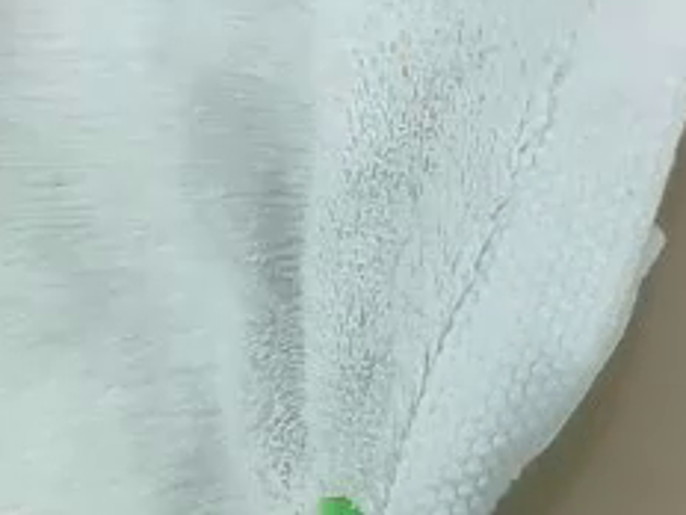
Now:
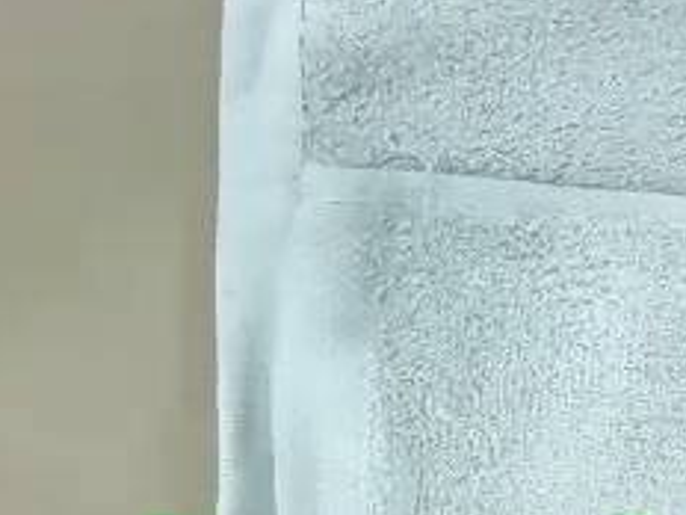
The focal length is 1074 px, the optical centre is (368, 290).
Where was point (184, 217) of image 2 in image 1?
out of view
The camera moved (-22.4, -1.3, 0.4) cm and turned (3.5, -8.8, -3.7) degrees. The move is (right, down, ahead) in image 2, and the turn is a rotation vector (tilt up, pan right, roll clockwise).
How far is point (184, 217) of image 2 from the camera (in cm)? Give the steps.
Match in image 1: out of view, so can't triangulate
Depth by eye ≈ 23.1 cm
